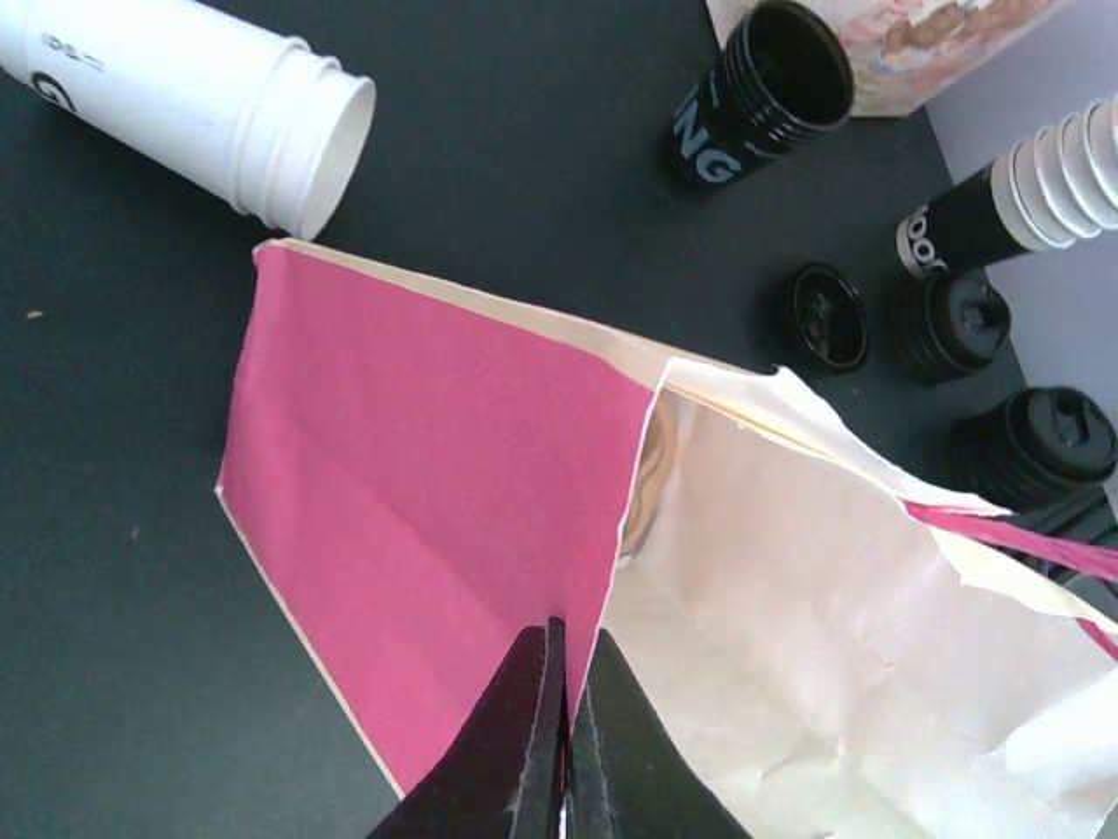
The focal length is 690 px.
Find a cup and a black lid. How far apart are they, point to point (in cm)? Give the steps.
Cup: pixel (731, 131), depth ~ 43.2 cm
Black lid: pixel (972, 318), depth ~ 54.7 cm
Offset in the image plane ~ 24.5 cm
Depth offset = 54.7 - 43.2 = 11.5 cm
Distance = sqrt(offset in the image plane**2 + depth offset**2) = sqrt(24.5**2 + 11.5**2) = 27.1 cm
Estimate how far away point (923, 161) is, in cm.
63.9
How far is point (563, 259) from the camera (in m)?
0.45
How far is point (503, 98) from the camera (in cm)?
44.8
